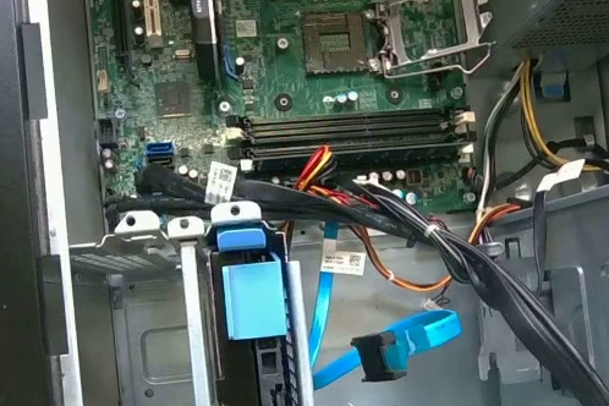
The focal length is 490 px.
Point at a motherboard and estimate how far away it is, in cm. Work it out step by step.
Location: (241, 72)
Opposite edges: (95, 95), (465, 95)
Span in the image = 465 - 95 = 370 px
Physical span ≈ 24.4 cm
Depth = focal length × physical span / span in the image = 490 × 24.4 / 370 = 32.3 cm
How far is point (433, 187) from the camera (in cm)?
32.4
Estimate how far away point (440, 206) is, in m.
0.325
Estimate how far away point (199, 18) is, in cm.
24.5
